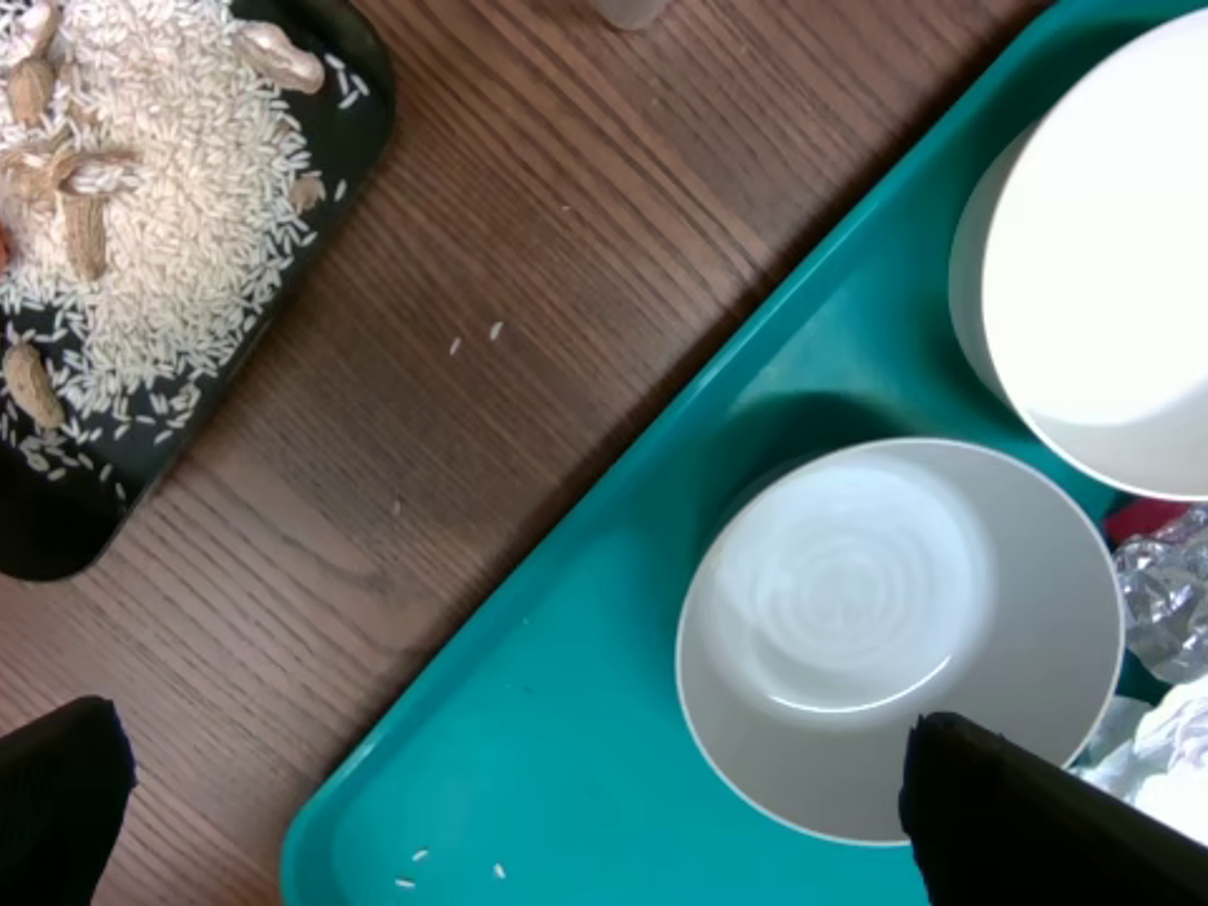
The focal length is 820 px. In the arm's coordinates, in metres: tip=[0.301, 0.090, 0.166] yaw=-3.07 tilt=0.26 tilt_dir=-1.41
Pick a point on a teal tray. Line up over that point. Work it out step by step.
Teal tray: pixel (529, 771)
Where the gripper would land: (530, 452)
Error right in the image ≈ 0.002 m
Error up in the image ≈ -0.114 m
Image right, in the arm's axes = (cos(yaw), sin(yaw)) = (cos(-3.07), sin(-3.07)) = (-0.997, -0.072)
Image up, in the arm's axes = (-sin(yaw), cos(yaw)) = (0.072, -0.997)
Move = error right × image right + error up × image up = 0.002 × (-0.997, -0.072) + (-0.114) × (0.072, -0.997) = (-0.010, 0.114) m
New position = tip + move = (0.301, 0.090) + (-0.010, 0.114) = (0.291, 0.204) m
Length of the move = √((-0.010)² + 0.114²) = 0.114 m
Lined up before moving (within 0.02 m)? 0.114 ≥ 0.02, so no
